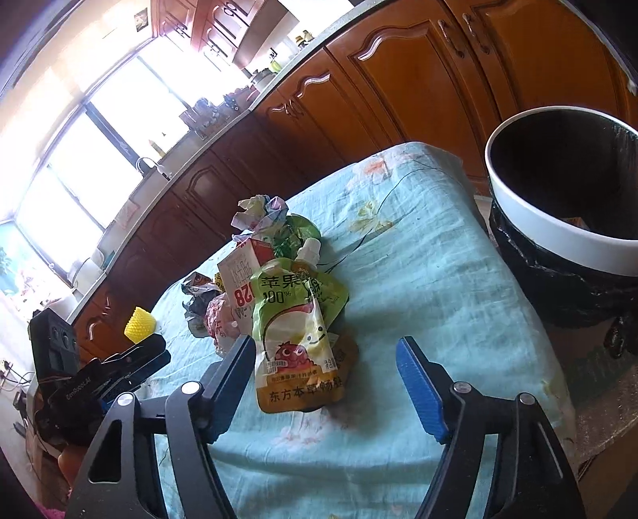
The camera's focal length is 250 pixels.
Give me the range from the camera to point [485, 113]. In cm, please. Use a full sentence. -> From the viewpoint of this photo, point [485, 113] is 45.4 centimetres away.
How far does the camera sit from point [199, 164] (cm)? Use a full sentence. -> The distance between the lens and point [199, 164] is 131.7 centimetres.
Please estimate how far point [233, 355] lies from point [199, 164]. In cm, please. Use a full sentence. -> The segment joining point [233, 355] and point [199, 164] has a length of 161.4 centimetres.
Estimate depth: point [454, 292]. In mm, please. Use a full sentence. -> Point [454, 292] has a depth from the camera of 138 millimetres.
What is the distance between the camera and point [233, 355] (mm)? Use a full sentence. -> Point [233, 355] appears at a camera distance of 97 millimetres.
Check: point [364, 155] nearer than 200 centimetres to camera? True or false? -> true
